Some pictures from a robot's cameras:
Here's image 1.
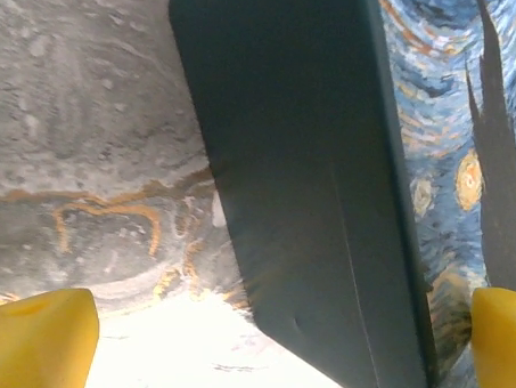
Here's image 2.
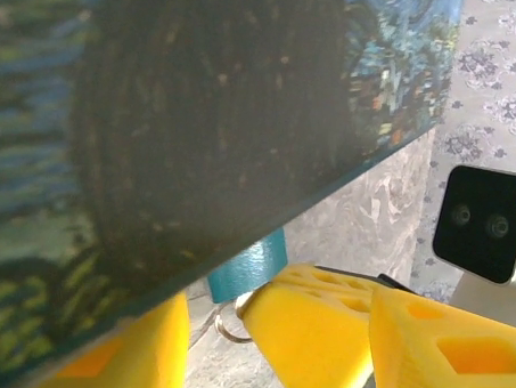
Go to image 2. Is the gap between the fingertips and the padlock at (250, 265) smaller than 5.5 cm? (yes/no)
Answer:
yes
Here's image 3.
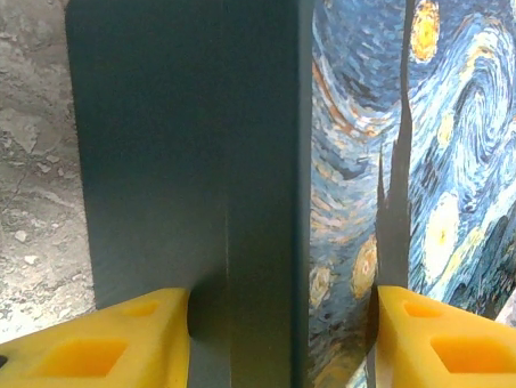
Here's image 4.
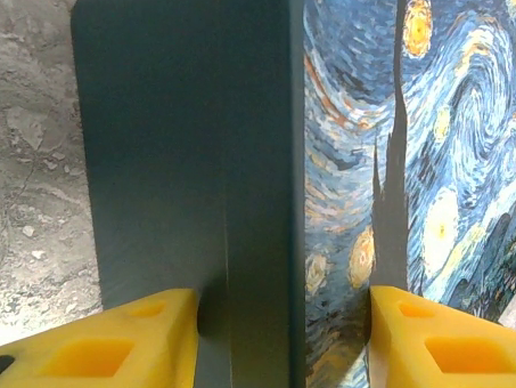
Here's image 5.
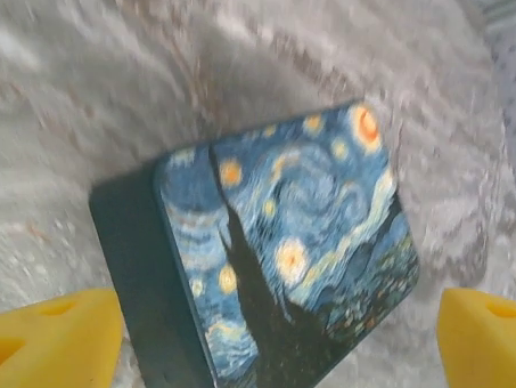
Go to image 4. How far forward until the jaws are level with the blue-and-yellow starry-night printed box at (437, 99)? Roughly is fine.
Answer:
Around 3 cm to go.
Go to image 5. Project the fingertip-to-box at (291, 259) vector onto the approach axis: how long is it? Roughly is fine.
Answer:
11 cm or so.
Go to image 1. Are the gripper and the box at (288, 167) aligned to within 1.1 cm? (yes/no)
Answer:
no
